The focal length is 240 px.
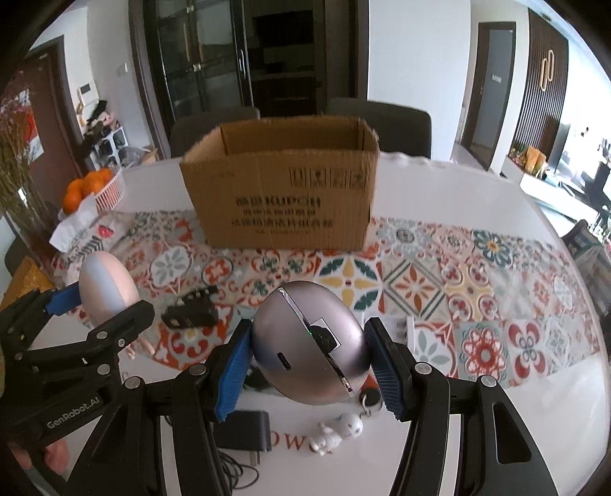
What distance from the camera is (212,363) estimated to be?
0.080 m

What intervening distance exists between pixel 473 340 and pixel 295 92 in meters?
3.349

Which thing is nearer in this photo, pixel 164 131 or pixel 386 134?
pixel 386 134

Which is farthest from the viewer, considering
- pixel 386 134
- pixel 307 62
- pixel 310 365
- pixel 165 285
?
pixel 307 62

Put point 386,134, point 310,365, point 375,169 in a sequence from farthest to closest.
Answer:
1. point 386,134
2. point 375,169
3. point 310,365

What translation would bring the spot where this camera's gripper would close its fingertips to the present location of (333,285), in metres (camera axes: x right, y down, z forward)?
(0.030, -0.008, 0.167)

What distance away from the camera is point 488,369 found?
0.659ft

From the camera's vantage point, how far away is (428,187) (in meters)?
0.448

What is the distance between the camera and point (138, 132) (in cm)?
128.8

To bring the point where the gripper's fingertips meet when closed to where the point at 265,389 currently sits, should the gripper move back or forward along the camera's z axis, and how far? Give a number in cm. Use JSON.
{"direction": "forward", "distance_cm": 8.4}

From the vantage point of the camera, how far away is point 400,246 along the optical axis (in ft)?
1.103

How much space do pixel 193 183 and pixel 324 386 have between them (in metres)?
0.262

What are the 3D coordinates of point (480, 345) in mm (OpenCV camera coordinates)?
(214, 104, 223)

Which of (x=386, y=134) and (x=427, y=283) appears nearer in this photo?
(x=427, y=283)

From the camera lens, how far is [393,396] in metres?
0.072

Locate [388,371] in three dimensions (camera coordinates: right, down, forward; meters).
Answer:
(0.030, 0.041, 0.079)

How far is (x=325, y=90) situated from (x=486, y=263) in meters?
1.505

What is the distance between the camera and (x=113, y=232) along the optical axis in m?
0.354

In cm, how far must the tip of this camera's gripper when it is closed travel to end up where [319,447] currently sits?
12.7

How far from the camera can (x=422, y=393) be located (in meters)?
0.063

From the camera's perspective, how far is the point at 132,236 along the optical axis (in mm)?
385

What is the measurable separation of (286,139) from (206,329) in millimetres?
301

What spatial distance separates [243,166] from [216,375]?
21.7 cm

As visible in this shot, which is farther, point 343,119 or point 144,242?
point 144,242

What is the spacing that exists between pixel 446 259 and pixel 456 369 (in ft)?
0.556

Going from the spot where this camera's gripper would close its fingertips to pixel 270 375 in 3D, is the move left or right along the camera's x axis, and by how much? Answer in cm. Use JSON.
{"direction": "left", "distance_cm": 1.9}

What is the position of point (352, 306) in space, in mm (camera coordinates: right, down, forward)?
(52, 52, 275)
